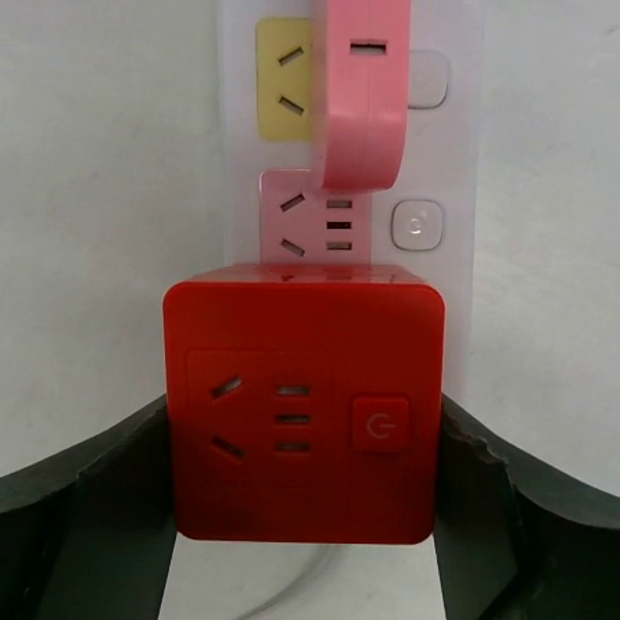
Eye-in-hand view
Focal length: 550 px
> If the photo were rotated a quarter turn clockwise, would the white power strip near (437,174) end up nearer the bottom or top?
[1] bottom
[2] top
[1]
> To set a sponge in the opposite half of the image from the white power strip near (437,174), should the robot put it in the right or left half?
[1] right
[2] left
[2]
